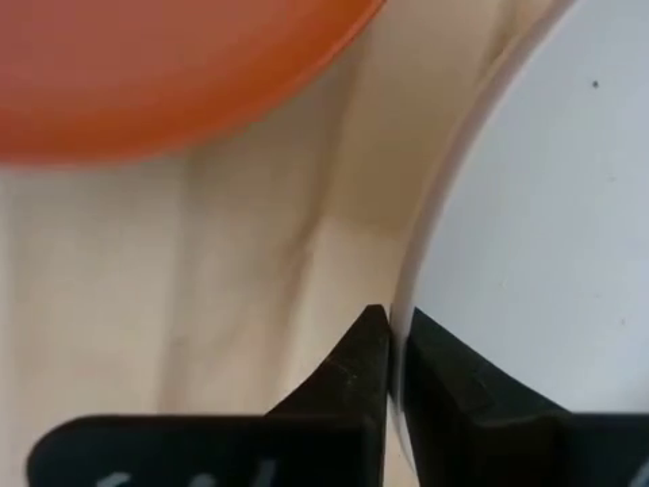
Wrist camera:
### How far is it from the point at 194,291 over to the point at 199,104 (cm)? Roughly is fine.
6

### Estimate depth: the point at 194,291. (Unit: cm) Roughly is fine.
15

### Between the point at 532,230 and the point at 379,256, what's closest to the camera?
point at 532,230

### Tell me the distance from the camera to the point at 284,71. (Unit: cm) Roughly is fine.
13

